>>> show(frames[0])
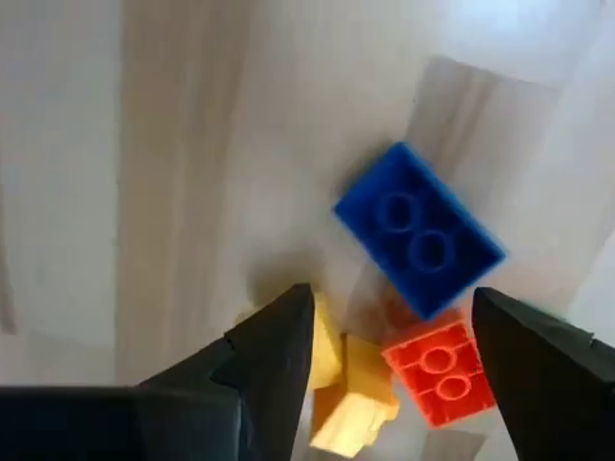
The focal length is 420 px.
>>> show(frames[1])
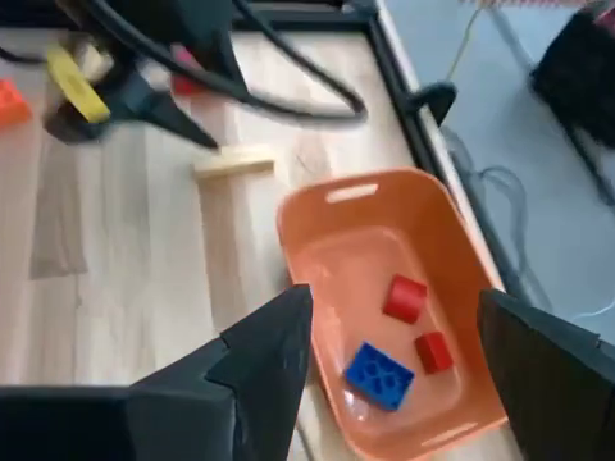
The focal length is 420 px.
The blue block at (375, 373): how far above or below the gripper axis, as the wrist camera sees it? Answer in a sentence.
In the end effector frame, the vertical misalignment between the approach axis and the blue block at (375, 373) is 15.8 cm down.

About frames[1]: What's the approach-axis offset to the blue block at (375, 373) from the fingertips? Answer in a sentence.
Depth-wise, along the approach, the blue block at (375, 373) lies in front of the fingers by 16.7 cm.

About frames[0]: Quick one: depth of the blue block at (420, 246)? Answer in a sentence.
Along the camera's viewing axis, the blue block at (420, 246) is 12.9 cm out.

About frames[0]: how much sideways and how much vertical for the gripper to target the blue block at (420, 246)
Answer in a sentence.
Aligning the claw with the blue block at (420, 246) in the gripper's own frame takes 0.8 cm right and 0.7 cm up.

